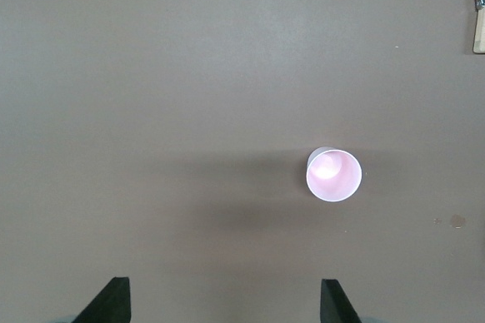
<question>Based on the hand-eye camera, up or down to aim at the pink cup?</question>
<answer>The gripper should go up.</answer>
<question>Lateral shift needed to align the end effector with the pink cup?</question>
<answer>Maybe 15.0 centimetres right.</answer>
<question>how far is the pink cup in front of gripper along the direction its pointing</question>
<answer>Around 37.0 centimetres to go.</answer>
